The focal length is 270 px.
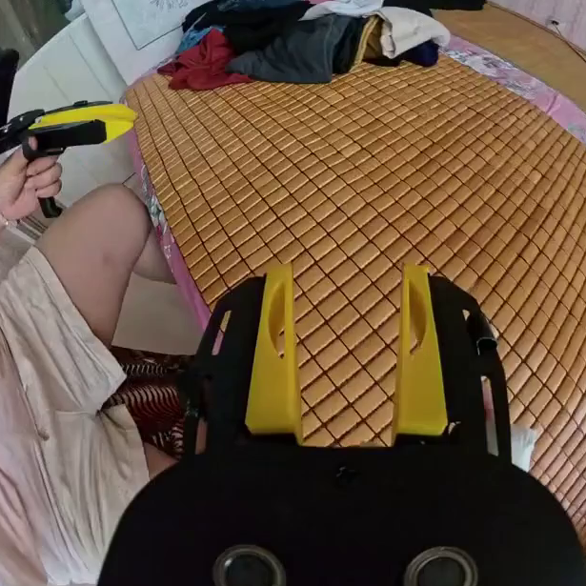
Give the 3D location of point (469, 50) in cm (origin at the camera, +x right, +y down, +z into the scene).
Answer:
(53.3, -78.1, 49.8)

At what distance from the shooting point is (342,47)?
497mm

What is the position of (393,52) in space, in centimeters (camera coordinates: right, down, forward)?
(23.5, -63.3, 48.7)

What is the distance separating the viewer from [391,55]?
49.7 cm

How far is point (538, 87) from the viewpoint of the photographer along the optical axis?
1.357ft

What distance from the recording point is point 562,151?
0.37 meters

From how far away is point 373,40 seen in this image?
0.48m

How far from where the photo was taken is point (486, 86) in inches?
18.11

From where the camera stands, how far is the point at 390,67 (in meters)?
0.54

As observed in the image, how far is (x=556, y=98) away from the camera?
0.39 metres

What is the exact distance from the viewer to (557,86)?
39.3cm
